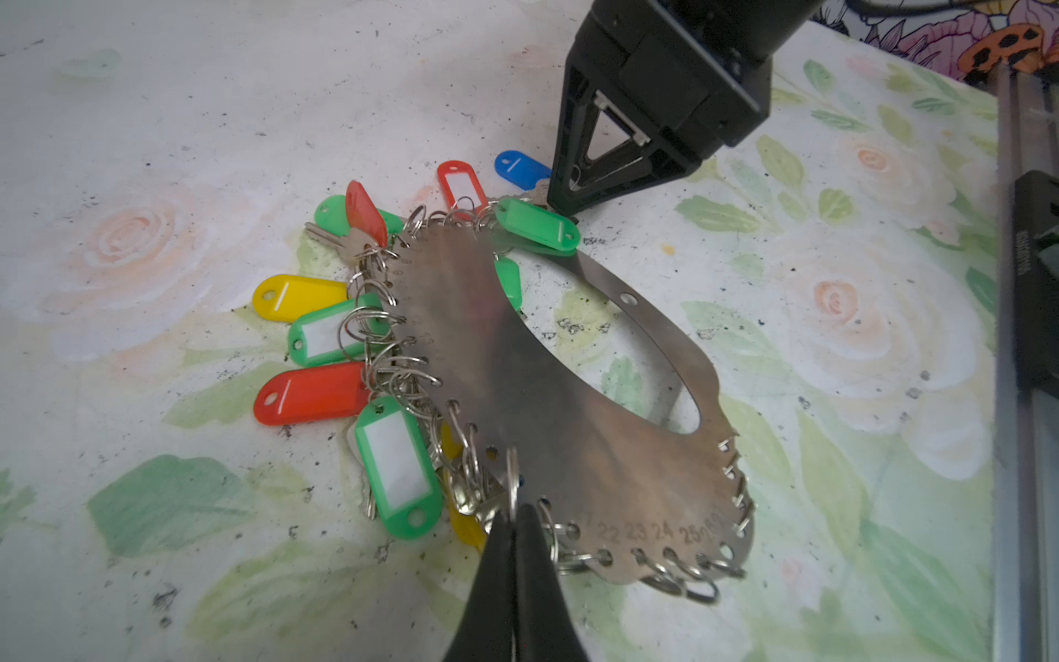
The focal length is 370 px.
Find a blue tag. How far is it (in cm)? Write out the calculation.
Position in the image: (524, 171)
Edge pixels: (497, 156), (539, 180)
Apparent size = √((539 - 497)² + (180 - 156)²) = 48 px
Real size ≈ 3.1 cm
Distance = focal length · real size / apparent size = 370 · 3.1 / 48 = 23.9 cm
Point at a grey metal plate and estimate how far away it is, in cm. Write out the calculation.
Position in the image: (630, 479)
Edge pixels: (416, 240), (746, 553)
Apparent size = √((746 - 416)² + (553 - 240)²) = 455 px
Real size ≈ 16.5 cm
Distance = focal length · real size / apparent size = 370 · 16.5 / 455 = 13.4 cm
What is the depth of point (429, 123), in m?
0.247
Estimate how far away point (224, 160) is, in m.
0.213
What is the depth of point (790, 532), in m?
0.145
